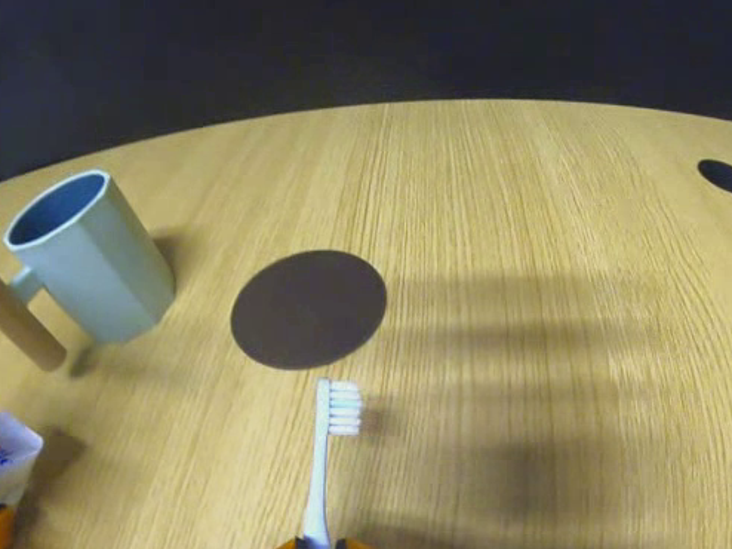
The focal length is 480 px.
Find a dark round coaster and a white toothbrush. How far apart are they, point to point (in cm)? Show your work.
Dark round coaster: at (313, 301), depth ≈ 27.0 cm
White toothbrush: at (340, 398), depth ≈ 17.8 cm
Difference in the image plane ≈ 5.1 cm
Depth difference = 27.0 - 17.8 = 9.2 cm
Total distance = sqrt(difference in the image plane^2 + depth difference^2) = sqrt(5.1^2 + 9.2^2) = 10.5 cm
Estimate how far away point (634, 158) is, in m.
0.29
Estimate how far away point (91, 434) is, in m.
0.25
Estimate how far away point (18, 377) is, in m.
0.29
